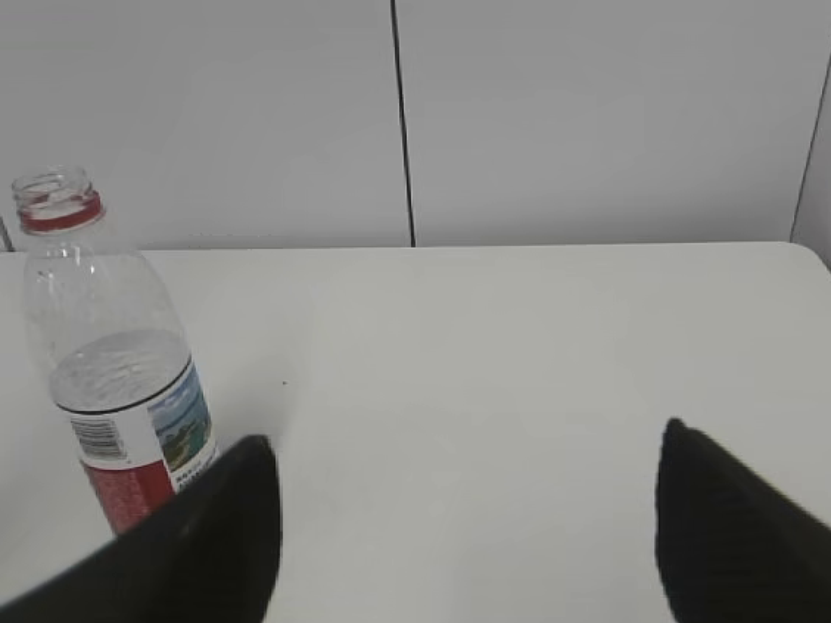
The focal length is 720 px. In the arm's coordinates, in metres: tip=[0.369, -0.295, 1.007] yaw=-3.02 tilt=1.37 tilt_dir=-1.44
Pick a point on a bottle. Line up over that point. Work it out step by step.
Bottle: pixel (111, 370)
Where the gripper would land: below the picture
Offset right in the picture ≈ -0.159 m
Offset up in the picture ≈ 0.174 m
Picture right, in the arm's axes = (cos(yaw), sin(yaw)) = (cos(-3.02), sin(-3.02)) = (-0.993, -0.121)
Picture up, in the arm's axes = (-sin(yaw), cos(yaw)) = (0.121, -0.993)
Move = offset right × picture right + offset up × picture up = -0.159 × (-0.993, -0.121) + 0.174 × (0.121, -0.993) = (0.179, -0.154) m
New position = tip + move = (0.369, -0.295) + (0.179, -0.154) = (0.548, -0.449) m
Length of the move = √(0.179² + (-0.154)²) = 0.236 m
Lined up before the move (within 0.02 m)? 0.236 ≥ 0.02, so no
